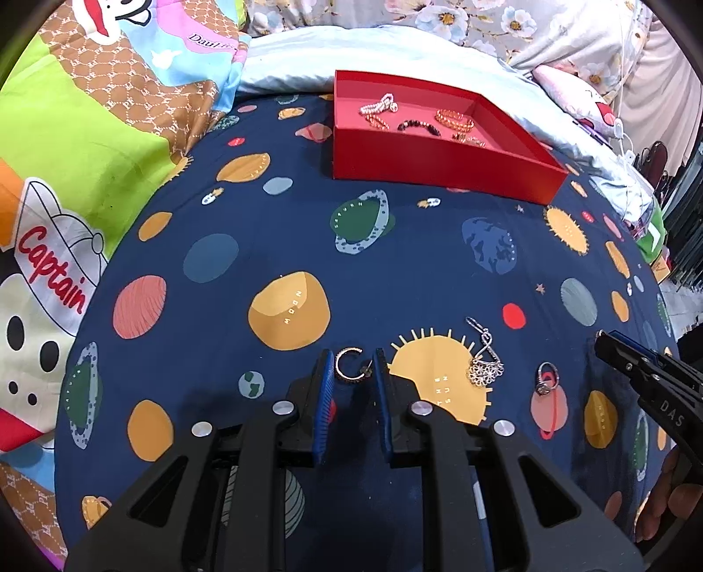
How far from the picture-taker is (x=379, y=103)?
0.305 metres

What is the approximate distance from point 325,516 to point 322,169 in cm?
24.7

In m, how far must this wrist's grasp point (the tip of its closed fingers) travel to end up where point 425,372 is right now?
0.041

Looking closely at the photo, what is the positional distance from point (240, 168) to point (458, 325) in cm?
22.5

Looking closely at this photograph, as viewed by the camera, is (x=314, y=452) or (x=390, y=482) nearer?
(x=314, y=452)

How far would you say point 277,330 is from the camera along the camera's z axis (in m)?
0.141

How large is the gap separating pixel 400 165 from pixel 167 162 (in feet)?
0.808

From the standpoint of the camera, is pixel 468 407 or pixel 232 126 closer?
pixel 468 407

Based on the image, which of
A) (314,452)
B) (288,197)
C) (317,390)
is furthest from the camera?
(288,197)

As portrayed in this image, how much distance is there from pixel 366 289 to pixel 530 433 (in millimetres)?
136

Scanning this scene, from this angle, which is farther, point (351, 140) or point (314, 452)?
point (351, 140)

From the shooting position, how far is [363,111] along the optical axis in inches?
11.68

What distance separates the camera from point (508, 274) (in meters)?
0.176

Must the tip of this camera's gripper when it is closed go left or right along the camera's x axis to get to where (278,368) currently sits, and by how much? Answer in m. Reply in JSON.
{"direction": "left", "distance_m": 0.037}

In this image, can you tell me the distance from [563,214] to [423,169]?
187mm

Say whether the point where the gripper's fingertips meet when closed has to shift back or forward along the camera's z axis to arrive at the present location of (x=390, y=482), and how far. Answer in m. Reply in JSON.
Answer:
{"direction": "back", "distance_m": 0.028}

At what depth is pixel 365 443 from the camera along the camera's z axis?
0.113m

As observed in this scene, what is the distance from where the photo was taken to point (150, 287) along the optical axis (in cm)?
14.6

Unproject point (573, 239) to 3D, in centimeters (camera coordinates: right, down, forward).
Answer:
(23.7, -4.9, 21.4)

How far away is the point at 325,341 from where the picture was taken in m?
0.140

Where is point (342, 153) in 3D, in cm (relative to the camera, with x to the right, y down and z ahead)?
(-0.7, -10.2, 19.2)

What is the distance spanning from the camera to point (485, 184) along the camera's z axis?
8.58 inches

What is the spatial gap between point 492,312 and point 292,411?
5.49 inches

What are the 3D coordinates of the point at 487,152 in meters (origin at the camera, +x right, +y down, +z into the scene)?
(0.114, -0.112, 0.187)

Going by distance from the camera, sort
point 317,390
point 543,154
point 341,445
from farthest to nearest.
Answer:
point 543,154 → point 341,445 → point 317,390

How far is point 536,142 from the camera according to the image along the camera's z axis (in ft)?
0.762

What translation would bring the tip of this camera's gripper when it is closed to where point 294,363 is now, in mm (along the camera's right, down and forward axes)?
(-29, 5, 1)
